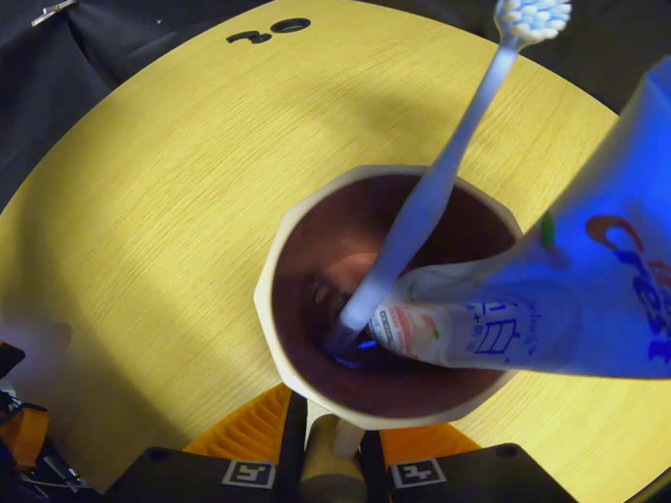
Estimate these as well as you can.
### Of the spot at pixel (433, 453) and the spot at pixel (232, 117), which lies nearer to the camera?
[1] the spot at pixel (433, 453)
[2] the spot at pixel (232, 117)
1

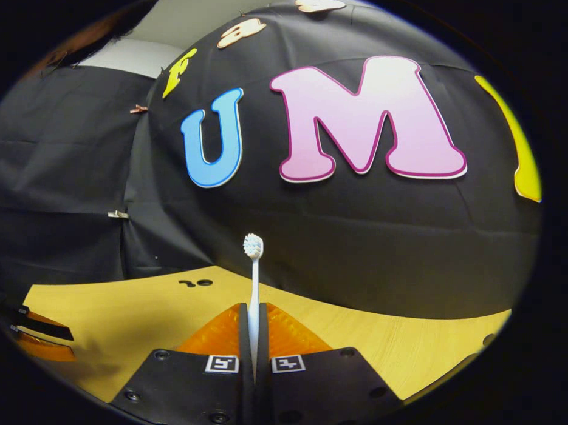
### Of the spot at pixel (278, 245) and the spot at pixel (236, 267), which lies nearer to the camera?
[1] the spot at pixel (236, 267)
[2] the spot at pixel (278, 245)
2

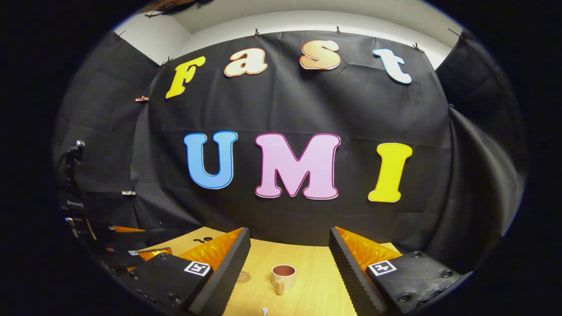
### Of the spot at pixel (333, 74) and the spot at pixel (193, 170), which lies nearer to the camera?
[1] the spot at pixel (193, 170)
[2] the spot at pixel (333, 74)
2

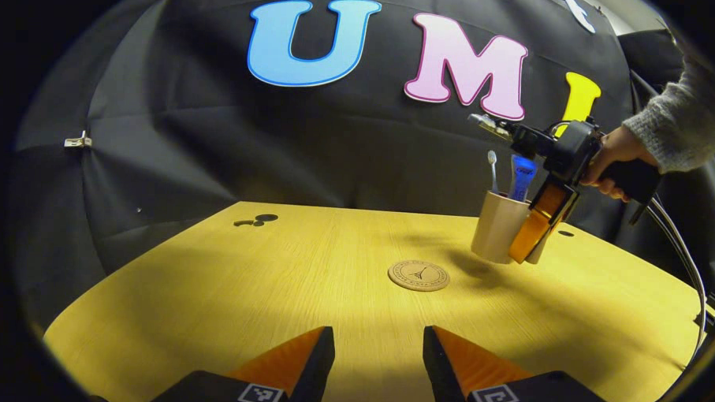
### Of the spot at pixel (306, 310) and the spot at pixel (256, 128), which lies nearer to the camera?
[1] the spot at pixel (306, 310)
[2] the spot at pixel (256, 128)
1

